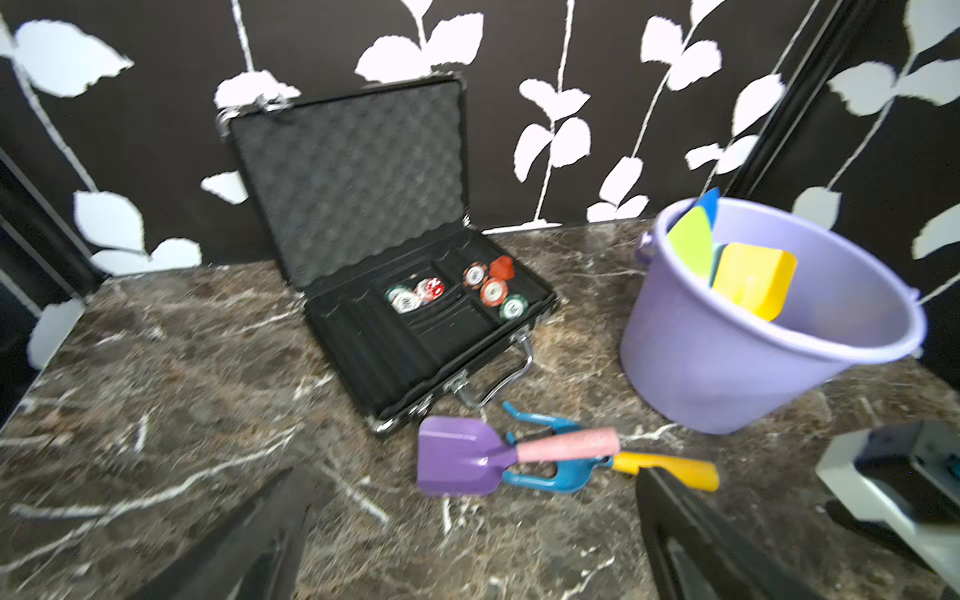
Relative to the gripper, is the lilac bucket at (728, 364) on the left? True or false?
=> False.
How far must the jaws travel forward to reach the level of the lilac bucket at (728, 364)? A rough figure will do. Reply in plain English.
=> Along where the gripper points, the separation between its tips and the lilac bucket at (728, 364) is 17 centimeters.
how far forward along the tool axis is the purple spade at (456, 456) relative to the finger tips
A rough figure will do. Reply in plain English.
=> For the fingertips to be even with the purple spade at (456, 456), the arm must advance 17 centimeters.
Based on this wrist cam shot, is the purple spade at (456, 456) left of where the TCP is now? True or false?
=> True.
